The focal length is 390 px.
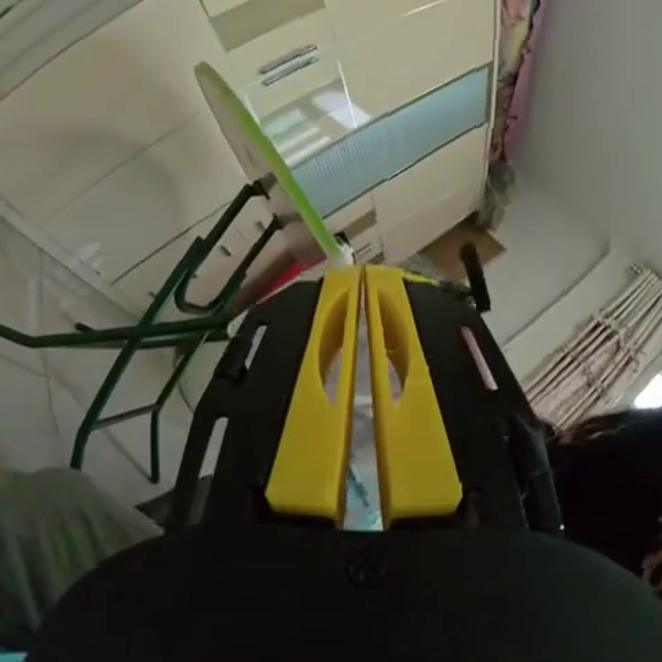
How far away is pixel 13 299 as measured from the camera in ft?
3.74

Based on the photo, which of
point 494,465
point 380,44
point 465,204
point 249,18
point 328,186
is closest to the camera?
point 494,465

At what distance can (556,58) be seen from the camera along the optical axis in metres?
1.95

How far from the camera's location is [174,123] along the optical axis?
128.5 cm

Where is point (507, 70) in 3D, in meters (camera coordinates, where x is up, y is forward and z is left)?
(1.673, 1.991, -1.164)

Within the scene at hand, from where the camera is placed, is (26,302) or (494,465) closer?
(494,465)

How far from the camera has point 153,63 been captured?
41.42 inches

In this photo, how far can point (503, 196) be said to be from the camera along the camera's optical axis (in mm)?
2828

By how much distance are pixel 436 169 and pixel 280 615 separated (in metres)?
2.73

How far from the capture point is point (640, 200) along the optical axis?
219.7 centimetres

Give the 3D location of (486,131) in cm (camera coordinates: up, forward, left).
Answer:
(138.6, 235.3, -110.7)

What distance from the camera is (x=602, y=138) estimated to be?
7.013 feet

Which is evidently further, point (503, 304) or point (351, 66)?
point (503, 304)

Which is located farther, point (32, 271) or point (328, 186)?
point (328, 186)

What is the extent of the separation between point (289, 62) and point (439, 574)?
1695mm

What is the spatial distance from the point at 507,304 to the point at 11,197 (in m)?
3.35

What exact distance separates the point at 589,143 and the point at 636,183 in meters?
0.47

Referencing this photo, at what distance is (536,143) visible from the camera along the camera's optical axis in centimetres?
277.0

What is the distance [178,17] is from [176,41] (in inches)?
3.57

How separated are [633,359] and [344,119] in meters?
2.70

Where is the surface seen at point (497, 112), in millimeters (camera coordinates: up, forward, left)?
(1533, 2307, -1198)

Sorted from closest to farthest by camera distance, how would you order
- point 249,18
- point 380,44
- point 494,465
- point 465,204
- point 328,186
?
point 494,465 → point 249,18 → point 380,44 → point 328,186 → point 465,204

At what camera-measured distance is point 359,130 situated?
5.933 ft
